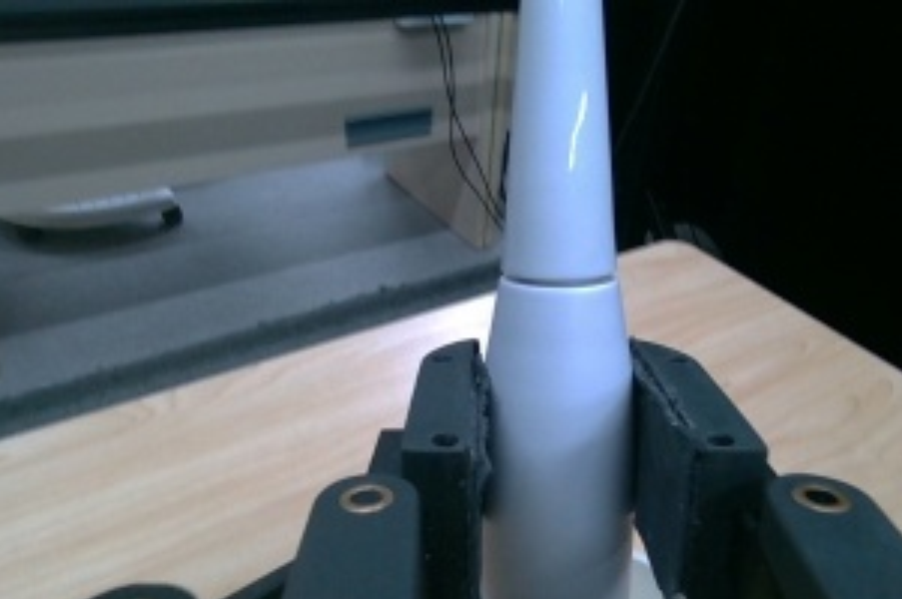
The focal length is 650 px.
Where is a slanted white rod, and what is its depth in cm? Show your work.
Pixel: (558, 357)
Opposite edges: (486, 359), (627, 359)
Span in pixels = 627 − 486 = 141 px
Actual span ≈ 2.0 cm
Distance = focal length × actual span ÷ span in pixels = 650 × 2.0 ÷ 141 = 9.2 cm
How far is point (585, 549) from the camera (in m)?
0.094
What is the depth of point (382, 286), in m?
1.648
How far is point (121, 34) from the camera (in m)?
0.879
